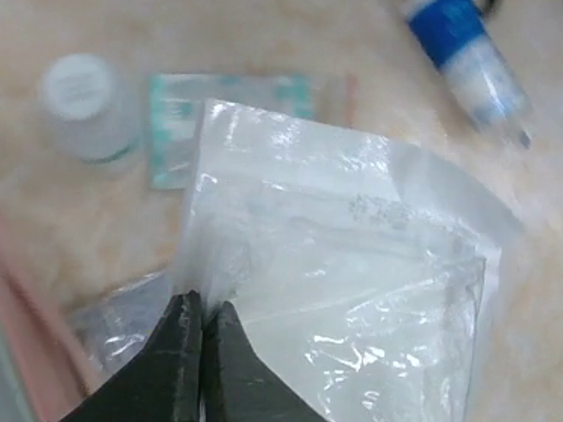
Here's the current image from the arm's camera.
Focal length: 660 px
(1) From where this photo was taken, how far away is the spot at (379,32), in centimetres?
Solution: 39.3 cm
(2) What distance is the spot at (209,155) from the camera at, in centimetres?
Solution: 13.4 cm
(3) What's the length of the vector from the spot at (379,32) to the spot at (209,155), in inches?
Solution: 11.2 in
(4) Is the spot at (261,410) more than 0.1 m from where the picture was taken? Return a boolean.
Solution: false
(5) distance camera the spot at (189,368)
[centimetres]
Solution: 9.9 cm
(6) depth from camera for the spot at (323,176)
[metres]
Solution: 0.146 m
